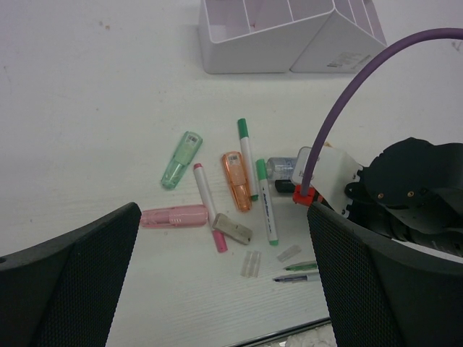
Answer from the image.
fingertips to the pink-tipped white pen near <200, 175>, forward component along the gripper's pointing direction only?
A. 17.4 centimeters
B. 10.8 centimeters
A
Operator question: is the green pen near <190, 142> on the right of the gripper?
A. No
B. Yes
A
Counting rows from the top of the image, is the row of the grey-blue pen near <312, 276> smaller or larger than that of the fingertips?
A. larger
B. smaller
A
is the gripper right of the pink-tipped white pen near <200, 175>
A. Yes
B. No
A
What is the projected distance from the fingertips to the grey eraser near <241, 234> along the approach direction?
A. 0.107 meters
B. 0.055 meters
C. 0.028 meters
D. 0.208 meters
A
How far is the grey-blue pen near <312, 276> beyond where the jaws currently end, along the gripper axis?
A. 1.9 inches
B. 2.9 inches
B
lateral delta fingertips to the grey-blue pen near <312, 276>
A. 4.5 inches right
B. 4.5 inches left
A
